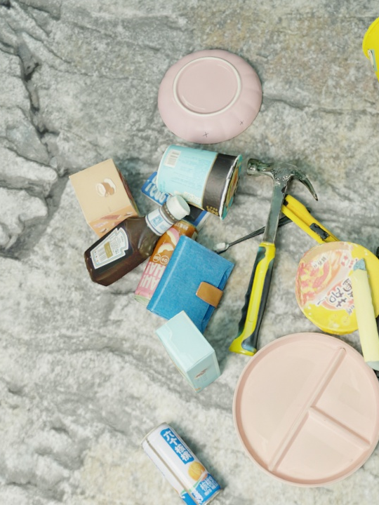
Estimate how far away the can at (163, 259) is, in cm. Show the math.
Edges: (188, 221), (134, 298)
Real size ≈ 15.2 cm
Apparent size = √((188 − 134)² + (298 − 221)²) = 94 px
Focal length ≈ 640 px
Depth = focal length × real size ÷ apparent size = 640 × 15.2 ÷ 94 = 103.5 cm
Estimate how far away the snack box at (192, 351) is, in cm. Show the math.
Edges: (167, 320), (212, 382)
Real size ≈ 11.2 cm
Apparent size = √((212 − 167)² + (382 − 320)²) = 77 px
Depth = focal length × real size ÷ apparent size = 640 × 11.2 ÷ 77 = 93.1 cm
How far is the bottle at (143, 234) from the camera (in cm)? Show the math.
Edges: (88, 273), (186, 202)
Real size ≈ 19.5 cm
Apparent size = √((186 − 88)² + (273 − 202)²) = 121 px
Depth = focal length × real size ÷ apparent size = 640 × 19.5 ÷ 121 = 103.1 cm
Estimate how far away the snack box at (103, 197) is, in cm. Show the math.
Edges: (90, 166), (115, 226)
Real size ≈ 10.8 cm
Apparent size = √((115 − 90)² + (226 − 166)²) = 65 px
Depth = focal length × real size ÷ apparent size = 640 × 10.8 ÷ 65 = 106.3 cm
